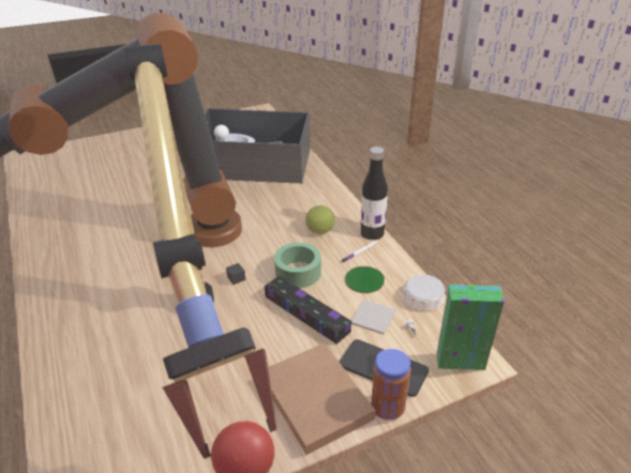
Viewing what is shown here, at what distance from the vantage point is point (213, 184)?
1.281 meters

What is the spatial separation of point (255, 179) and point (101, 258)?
0.467 m

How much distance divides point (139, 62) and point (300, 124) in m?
0.795

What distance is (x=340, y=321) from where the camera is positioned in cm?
110.5

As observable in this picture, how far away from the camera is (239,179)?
1593 millimetres

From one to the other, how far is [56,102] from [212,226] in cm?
41.4

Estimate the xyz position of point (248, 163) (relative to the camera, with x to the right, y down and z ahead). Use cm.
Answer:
(-18.3, -20.0, 155.9)

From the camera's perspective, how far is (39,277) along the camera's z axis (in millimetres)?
1283

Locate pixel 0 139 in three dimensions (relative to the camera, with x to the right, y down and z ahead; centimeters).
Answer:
(-60.5, -18.6, 112.8)

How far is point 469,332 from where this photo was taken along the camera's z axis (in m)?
0.983

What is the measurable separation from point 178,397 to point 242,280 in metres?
0.520

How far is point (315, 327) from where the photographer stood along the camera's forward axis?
1.129m

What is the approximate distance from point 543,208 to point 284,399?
1.974m

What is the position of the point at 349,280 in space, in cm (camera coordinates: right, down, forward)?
(7.6, 9.9, 124.8)

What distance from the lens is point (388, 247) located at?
134.6 centimetres

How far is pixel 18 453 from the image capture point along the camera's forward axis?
5.319 ft

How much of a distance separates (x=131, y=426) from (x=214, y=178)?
1.848 ft

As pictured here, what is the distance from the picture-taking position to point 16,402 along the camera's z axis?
69.32 inches
